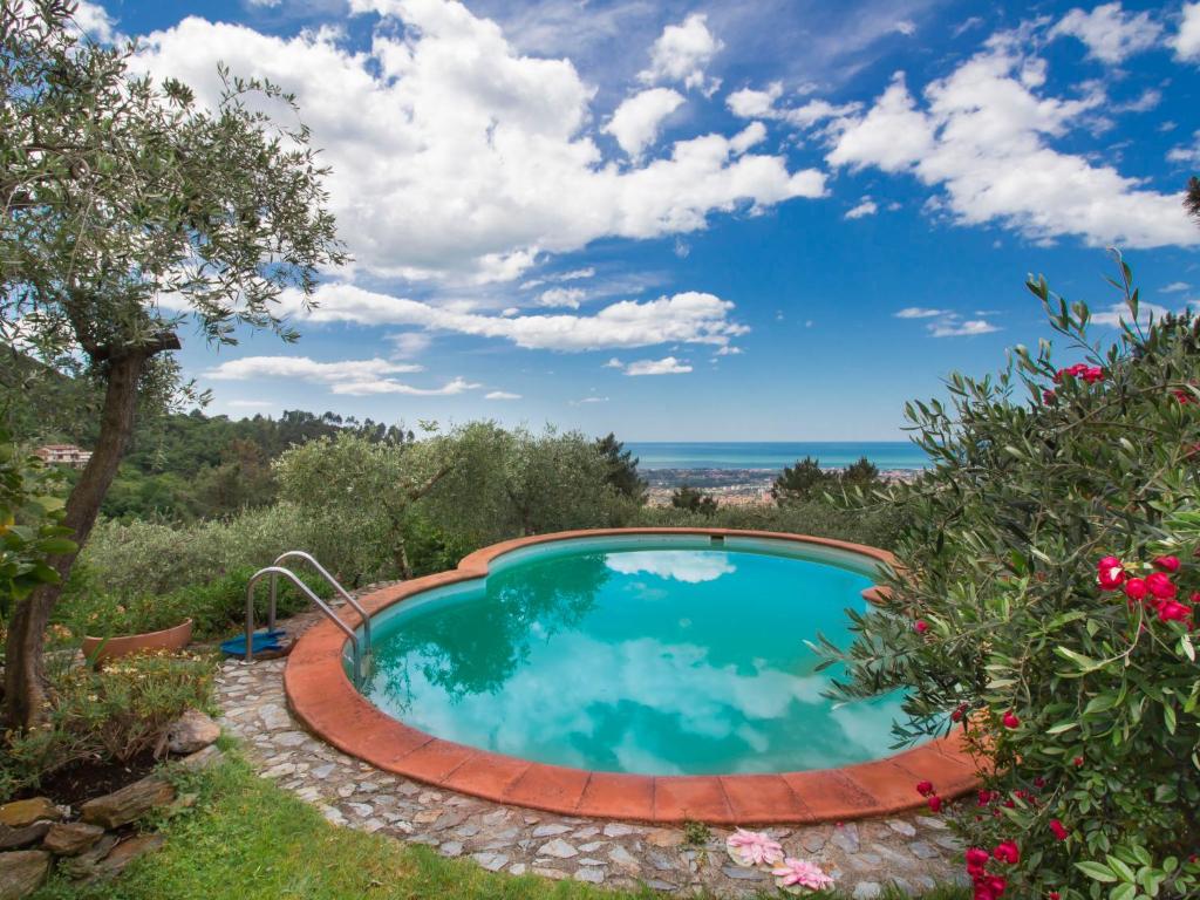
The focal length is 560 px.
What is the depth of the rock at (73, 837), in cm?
286.9
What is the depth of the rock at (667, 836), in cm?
328.9
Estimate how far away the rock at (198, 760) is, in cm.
365.8
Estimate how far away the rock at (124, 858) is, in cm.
294.9
